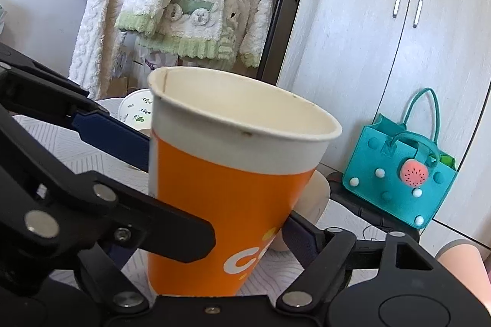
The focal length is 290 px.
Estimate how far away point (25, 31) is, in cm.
106.1
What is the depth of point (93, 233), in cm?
6.2
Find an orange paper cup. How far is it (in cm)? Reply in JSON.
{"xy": [237, 145], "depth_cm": 8.8}
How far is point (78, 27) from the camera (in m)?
1.278
